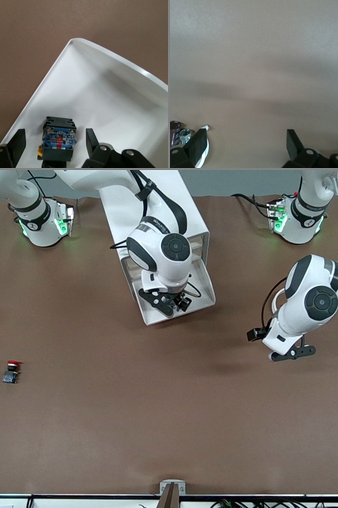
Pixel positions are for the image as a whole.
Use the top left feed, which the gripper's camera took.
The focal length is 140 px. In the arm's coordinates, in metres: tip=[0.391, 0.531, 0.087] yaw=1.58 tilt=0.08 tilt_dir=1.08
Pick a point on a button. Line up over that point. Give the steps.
Button: pixel (58, 137)
Spot straight below the gripper: (55, 133)
Gap right in the picture ≈ 0.004 m
Gap up in the picture ≈ 0.007 m, ignoring height (the point only appears below the landing spot because of the viewpoint)
Picture right, in the arm's axes = (cos(yaw), sin(yaw)) = (cos(1.58), sin(1.58)) = (-0.009, 1.000)
Picture up, in the arm's axes = (-sin(yaw), cos(yaw)) = (-1.000, -0.009)
Move = gap right × picture right + gap up × picture up = 0.004 × (-0.009, 1.000) + 0.007 × (-1.000, -0.009) = (-0.007, 0.004) m
Goal = tip + move = (0.391, 0.531) + (-0.007, 0.004) = (0.384, 0.535) m
Distance to move = √((-0.007)² + 0.004²) = 0.008 m
Already lined up (within 0.02 m)? 0.008 < 0.02, so yes
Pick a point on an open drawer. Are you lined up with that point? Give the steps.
Open drawer: pixel (98, 102)
Spot straight below the gripper: (55, 133)
Gap right in the picture ≈ 0.058 m
Gap up in the picture ≈ 0.033 m
Picture right, in the arm's axes = (cos(yaw), sin(yaw)) = (cos(1.58), sin(1.58)) = (-0.009, 1.000)
Picture up, in the arm's axes = (-sin(yaw), cos(yaw)) = (-1.000, -0.009)
Move = gap right × picture right + gap up × picture up = 0.058 × (-0.009, 1.000) + 0.033 × (-1.000, -0.009) = (-0.034, 0.058) m
Goal = tip + move = (0.391, 0.531) + (-0.034, 0.058) = (0.357, 0.589) m
Distance to move = √((-0.034)² + 0.058²) = 0.067 m
Lined up (within 0.02 m)? 0.067 ≥ 0.02, so no
